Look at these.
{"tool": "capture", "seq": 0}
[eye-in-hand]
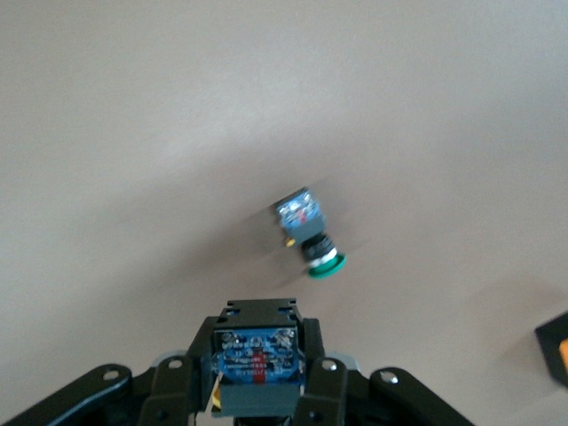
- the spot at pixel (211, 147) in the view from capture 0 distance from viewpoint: 30.3 cm
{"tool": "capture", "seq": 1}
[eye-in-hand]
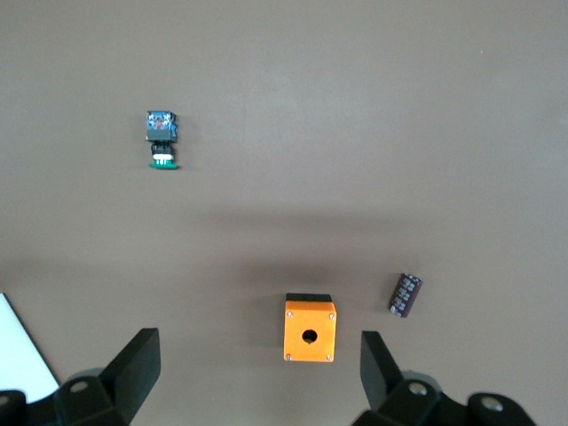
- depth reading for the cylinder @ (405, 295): 51.9 cm
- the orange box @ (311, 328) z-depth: 48.9 cm
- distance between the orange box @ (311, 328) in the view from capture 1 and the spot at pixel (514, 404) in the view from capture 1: 40.7 cm
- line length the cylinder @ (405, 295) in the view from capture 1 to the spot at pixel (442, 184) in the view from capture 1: 17.5 cm
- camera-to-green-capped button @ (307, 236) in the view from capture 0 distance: 30.1 cm
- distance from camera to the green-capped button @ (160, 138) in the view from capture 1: 47.7 cm
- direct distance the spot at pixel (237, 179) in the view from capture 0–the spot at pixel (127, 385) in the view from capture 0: 22.1 cm
